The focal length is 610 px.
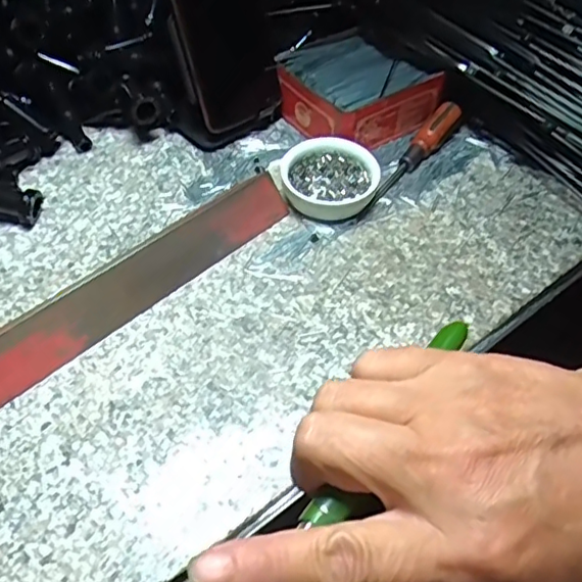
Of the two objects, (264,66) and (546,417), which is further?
(264,66)

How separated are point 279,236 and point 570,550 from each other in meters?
0.308

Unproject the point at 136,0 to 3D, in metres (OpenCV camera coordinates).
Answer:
(-0.137, -0.256, 0.537)

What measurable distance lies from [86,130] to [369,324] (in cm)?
30.3

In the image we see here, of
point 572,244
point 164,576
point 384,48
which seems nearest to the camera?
point 164,576

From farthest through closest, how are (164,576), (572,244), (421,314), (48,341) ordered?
(572,244) → (421,314) → (48,341) → (164,576)

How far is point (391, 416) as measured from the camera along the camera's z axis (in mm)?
190

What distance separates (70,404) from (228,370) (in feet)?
0.303

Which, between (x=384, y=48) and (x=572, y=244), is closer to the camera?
(x=572, y=244)

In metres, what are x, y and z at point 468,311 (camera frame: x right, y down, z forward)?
(0.118, 0.014, 0.405)

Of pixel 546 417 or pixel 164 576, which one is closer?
pixel 546 417

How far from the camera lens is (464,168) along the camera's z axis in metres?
0.506

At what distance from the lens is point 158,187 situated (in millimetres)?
474

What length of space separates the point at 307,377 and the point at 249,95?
253mm

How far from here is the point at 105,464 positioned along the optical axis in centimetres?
32.8

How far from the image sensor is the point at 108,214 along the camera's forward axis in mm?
452

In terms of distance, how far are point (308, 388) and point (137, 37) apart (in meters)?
0.354

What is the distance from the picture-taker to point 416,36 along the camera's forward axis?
0.526m

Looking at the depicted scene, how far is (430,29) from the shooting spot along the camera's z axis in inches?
20.62

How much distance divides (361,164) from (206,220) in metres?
0.134

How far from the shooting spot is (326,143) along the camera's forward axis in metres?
0.476

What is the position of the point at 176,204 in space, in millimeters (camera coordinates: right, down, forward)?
(-87, -66, 462)

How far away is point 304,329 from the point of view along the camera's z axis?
0.394m
